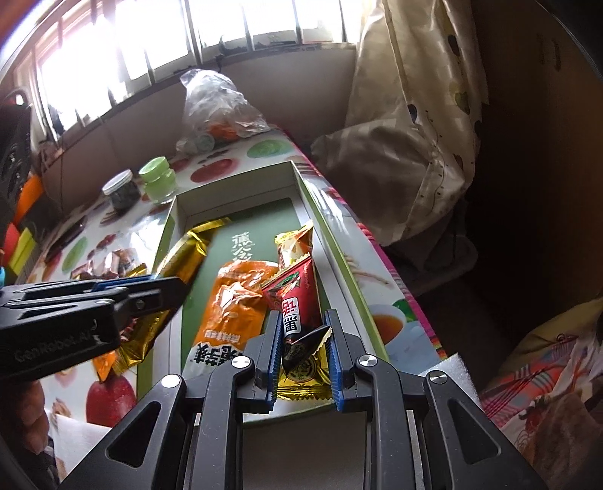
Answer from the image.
From where this photo was taken, how far away is the red packet near 297,297 in m?

~0.115 meters.

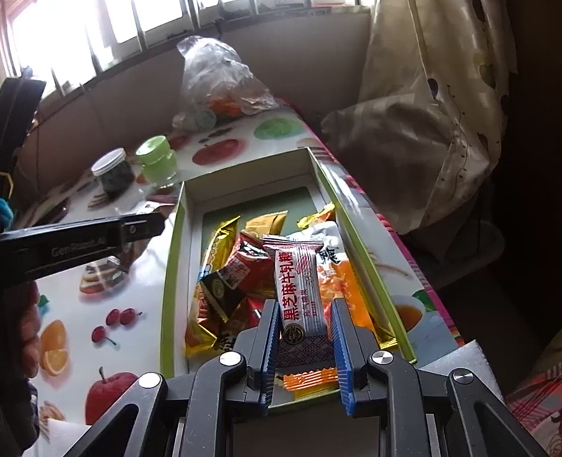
From where this photo was taken, how far away is the box near 175,254 in m?

~0.220 meters.

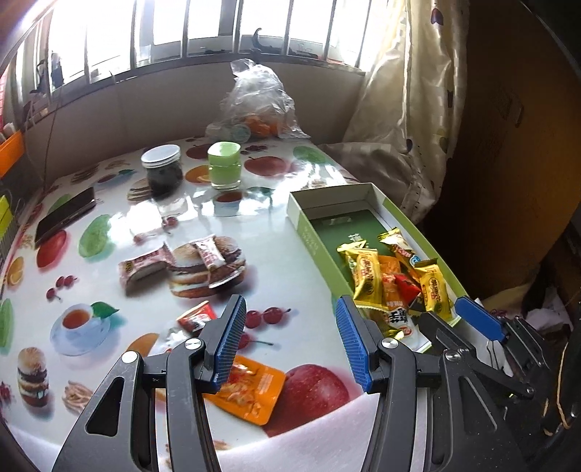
From where this photo was taken, how far away is the dark jar near 161,171 in m?

~0.308 meters.

